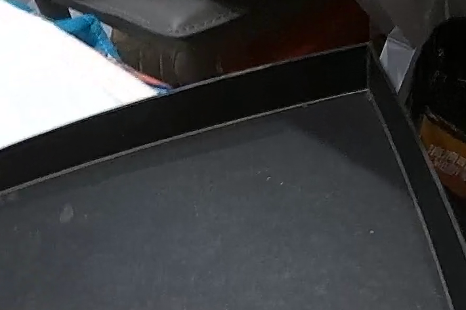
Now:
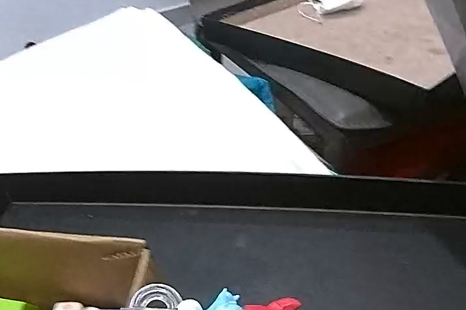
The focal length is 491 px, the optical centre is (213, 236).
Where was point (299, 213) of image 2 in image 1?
[128, 157]
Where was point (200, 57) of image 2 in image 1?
[18, 17]
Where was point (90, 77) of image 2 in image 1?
out of view
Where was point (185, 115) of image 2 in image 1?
[4, 86]
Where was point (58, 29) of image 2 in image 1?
out of view
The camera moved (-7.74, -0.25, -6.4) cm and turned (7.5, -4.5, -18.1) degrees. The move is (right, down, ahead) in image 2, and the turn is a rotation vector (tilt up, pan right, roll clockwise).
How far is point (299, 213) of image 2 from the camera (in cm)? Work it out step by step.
Match in image 1: (128, 157)
Lens distortion: small
With the camera's turn undone = (128, 157) rotated by (-7.5, 4.5, 18.1) degrees = (186, 205)
Disparity in x = 186 - 299 = -113 px
Pixels from centre = 186 - 213 = -27 px
Depth = (focal length * move right - pixels from centre * move ahead) / disparity = (491 * (-7.74) - (-27) * (-6.4)) / (-113) = (-3800.34 - 172.8) / (-113) = -3973.14 / (-113) = 35.2 cm
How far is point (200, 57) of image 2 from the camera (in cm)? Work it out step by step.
Match in image 1: (18, 17)
Lens distortion: too large to triangulate
Depth by eye ≈ 53.1 cm
